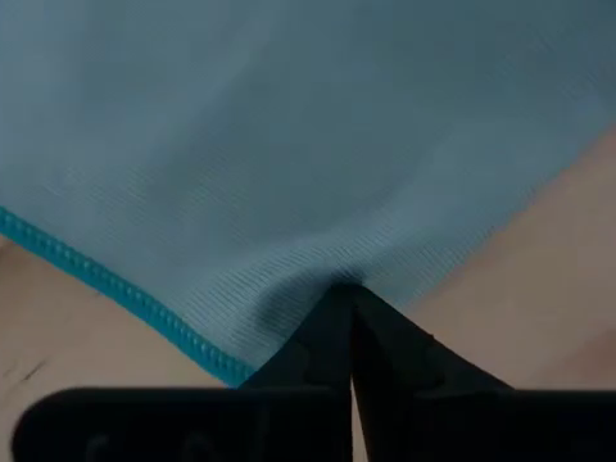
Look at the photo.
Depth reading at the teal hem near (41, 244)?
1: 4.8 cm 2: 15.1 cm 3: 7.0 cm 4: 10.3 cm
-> 4: 10.3 cm
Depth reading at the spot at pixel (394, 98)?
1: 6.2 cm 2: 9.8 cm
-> 2: 9.8 cm
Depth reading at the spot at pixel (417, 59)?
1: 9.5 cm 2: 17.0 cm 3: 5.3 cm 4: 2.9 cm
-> 1: 9.5 cm
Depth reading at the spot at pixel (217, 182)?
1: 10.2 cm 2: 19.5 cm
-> 1: 10.2 cm
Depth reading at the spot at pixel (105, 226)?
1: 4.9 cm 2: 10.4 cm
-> 2: 10.4 cm
